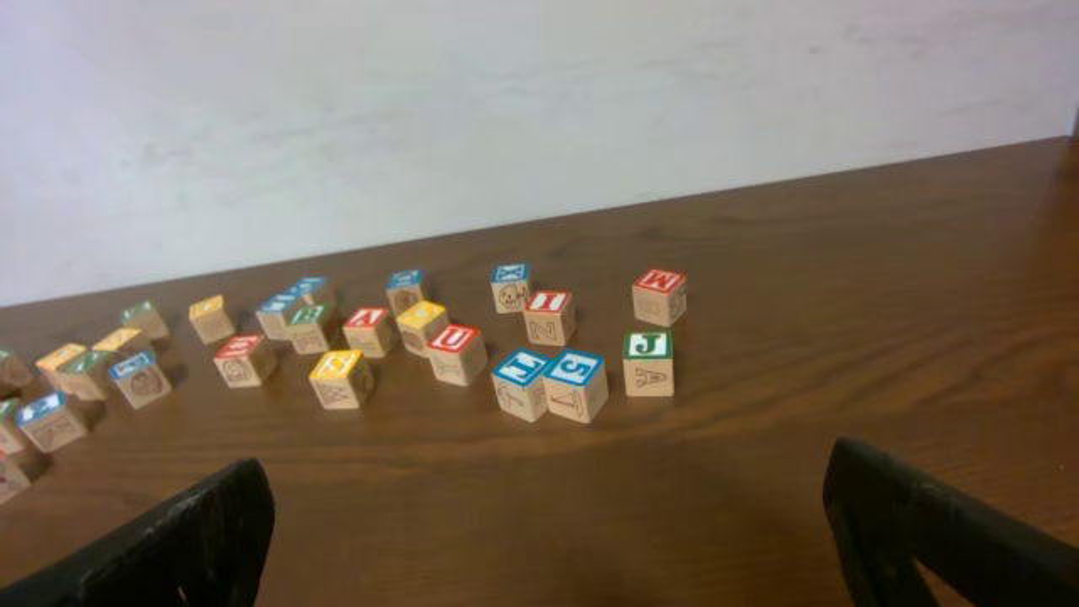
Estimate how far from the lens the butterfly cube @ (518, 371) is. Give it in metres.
Approximately 0.344 metres
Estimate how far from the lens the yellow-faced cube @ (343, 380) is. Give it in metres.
Approximately 0.374 metres
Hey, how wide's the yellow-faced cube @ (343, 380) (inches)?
Approximately 1.6 inches
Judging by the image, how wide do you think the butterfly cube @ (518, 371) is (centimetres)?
Approximately 3.3 centimetres
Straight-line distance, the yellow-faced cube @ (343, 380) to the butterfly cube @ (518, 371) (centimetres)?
Approximately 12.5 centimetres
